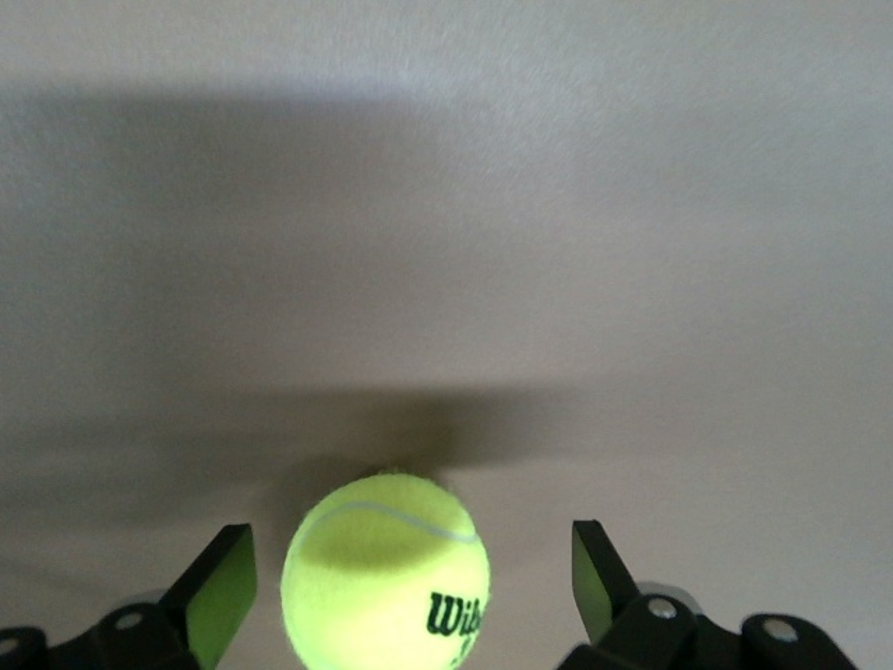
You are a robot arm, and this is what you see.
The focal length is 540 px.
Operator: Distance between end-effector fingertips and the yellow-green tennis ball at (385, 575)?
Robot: 1.6 centimetres
